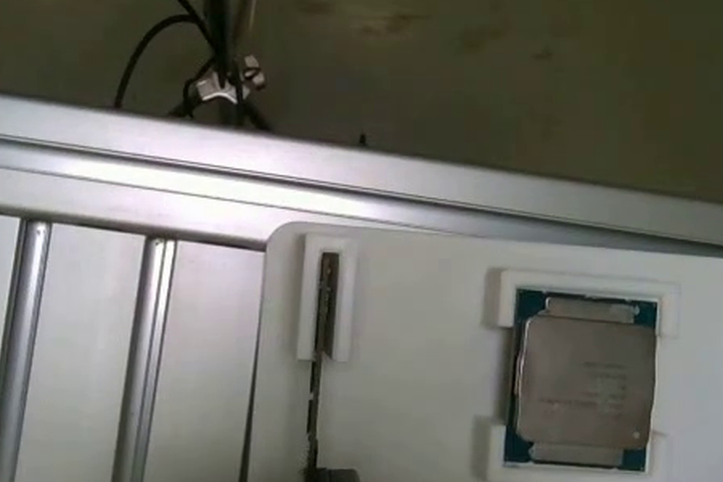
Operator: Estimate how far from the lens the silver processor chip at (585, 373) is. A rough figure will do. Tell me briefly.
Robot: Along the camera's viewing axis, the silver processor chip at (585, 373) is 19 centimetres out.
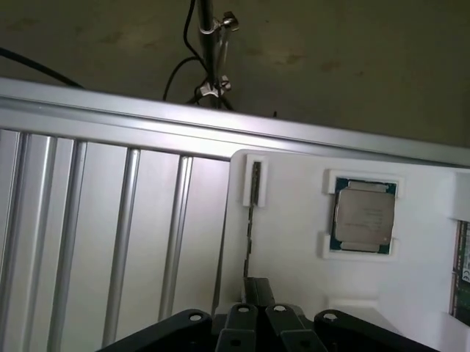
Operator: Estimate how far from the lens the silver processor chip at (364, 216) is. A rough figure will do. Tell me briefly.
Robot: Along the camera's viewing axis, the silver processor chip at (364, 216) is 21 centimetres out.
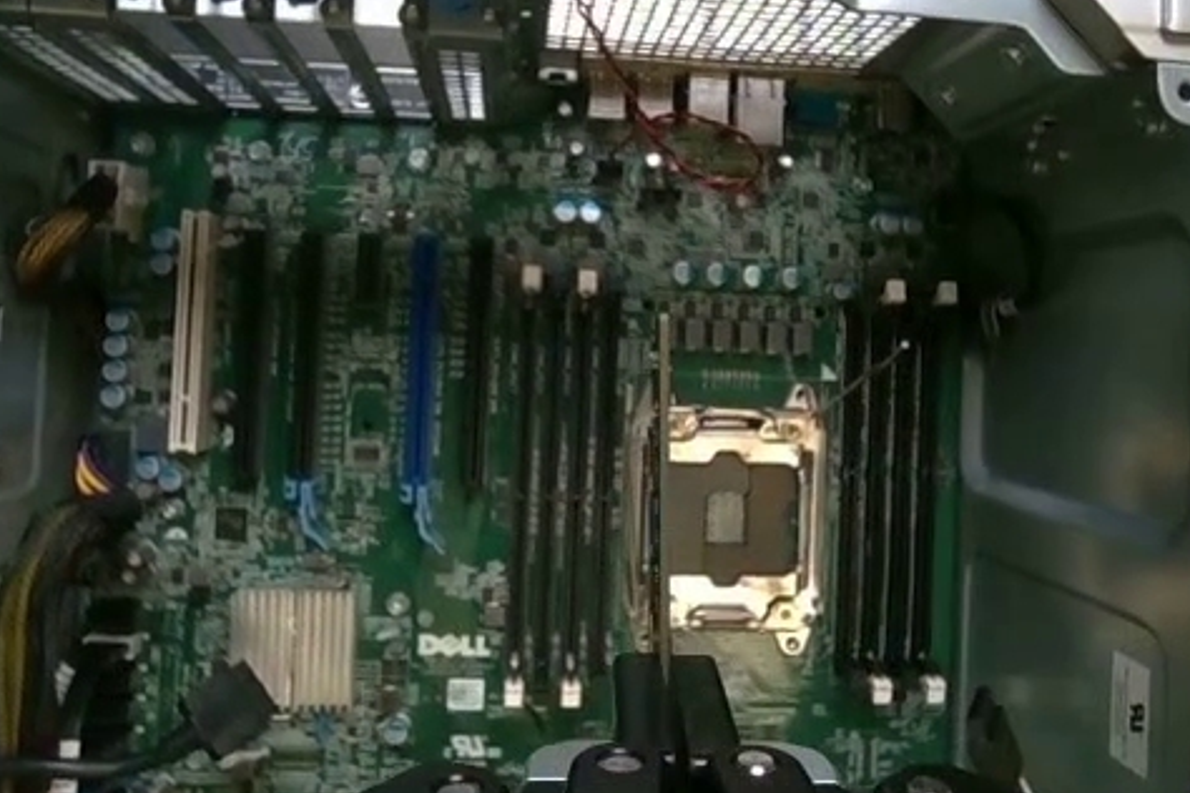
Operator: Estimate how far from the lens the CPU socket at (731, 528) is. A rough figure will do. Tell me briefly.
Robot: Along the camera's viewing axis, the CPU socket at (731, 528) is 37 centimetres out.
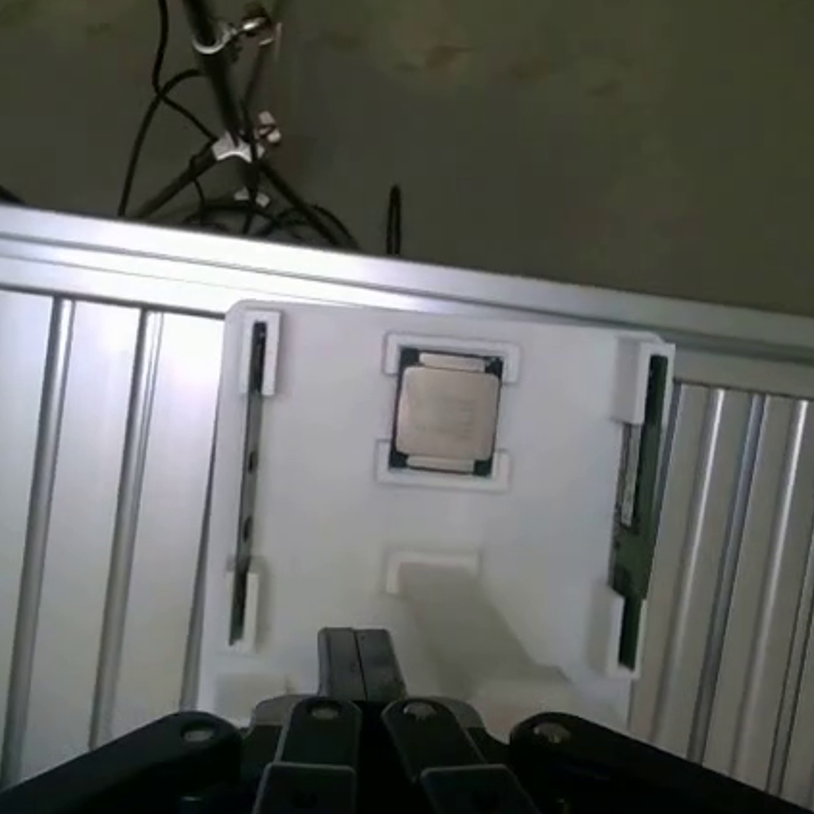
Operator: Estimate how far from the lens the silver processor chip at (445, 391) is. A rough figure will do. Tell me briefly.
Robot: Along the camera's viewing axis, the silver processor chip at (445, 391) is 32 centimetres out.
